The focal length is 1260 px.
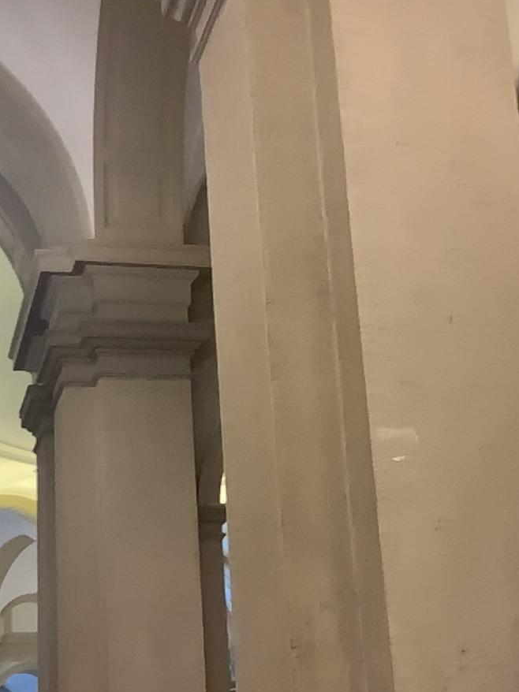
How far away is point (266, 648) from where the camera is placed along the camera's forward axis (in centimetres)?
319

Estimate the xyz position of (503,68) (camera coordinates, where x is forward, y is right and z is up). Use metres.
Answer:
(3.57, 0.69, 0.79)

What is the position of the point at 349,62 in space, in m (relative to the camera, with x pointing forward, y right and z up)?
(3.42, 0.25, 0.77)

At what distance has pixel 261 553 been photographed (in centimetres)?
335

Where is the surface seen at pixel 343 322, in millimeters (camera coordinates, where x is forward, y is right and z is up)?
(3236, 218, 59)

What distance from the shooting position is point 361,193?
330 centimetres

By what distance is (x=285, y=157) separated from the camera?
351cm

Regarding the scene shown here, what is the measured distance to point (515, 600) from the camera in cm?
302

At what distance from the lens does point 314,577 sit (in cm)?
309

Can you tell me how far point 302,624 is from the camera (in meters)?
3.07

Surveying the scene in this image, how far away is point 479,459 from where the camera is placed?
3.08 metres

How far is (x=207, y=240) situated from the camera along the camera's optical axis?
369 cm
